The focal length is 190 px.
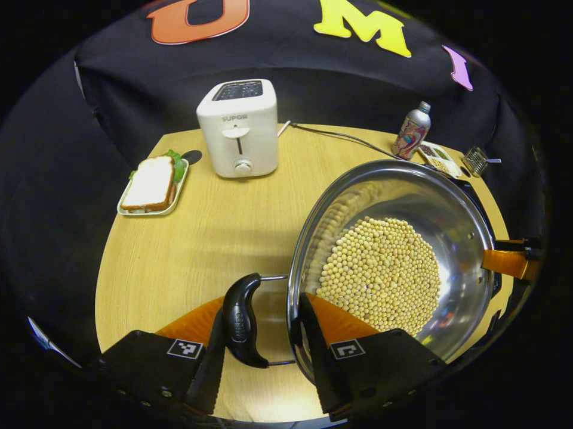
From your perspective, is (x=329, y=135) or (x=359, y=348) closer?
(x=359, y=348)

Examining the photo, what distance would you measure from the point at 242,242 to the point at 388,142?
0.429m

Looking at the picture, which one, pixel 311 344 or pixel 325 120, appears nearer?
pixel 311 344

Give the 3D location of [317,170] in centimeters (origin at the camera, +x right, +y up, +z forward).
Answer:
(5.3, 8.4, 31.2)

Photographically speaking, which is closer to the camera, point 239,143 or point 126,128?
point 239,143

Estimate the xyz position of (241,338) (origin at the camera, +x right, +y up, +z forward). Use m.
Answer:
(-0.027, -0.090, 0.095)

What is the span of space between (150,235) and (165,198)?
66 millimetres

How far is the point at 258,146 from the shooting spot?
24.7 cm

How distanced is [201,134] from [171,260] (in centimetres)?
31.2

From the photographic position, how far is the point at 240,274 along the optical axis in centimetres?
20.7

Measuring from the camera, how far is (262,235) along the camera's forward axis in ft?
0.779

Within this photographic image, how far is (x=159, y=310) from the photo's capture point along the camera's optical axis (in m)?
0.165

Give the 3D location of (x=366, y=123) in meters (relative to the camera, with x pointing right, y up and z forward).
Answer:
(0.268, 0.337, 0.521)

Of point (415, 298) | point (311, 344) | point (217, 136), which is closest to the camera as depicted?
point (311, 344)

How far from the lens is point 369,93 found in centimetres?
43.0

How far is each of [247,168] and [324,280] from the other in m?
0.203

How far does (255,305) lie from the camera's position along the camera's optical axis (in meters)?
0.189

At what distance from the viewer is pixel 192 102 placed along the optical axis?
1.280 ft

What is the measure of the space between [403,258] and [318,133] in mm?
331

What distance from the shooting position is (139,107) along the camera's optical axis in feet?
1.115

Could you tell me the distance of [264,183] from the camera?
28.6 centimetres

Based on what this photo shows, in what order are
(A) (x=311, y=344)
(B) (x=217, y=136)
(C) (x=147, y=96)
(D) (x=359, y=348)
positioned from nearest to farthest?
1. (D) (x=359, y=348)
2. (A) (x=311, y=344)
3. (B) (x=217, y=136)
4. (C) (x=147, y=96)

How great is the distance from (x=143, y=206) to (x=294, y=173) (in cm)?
23.9
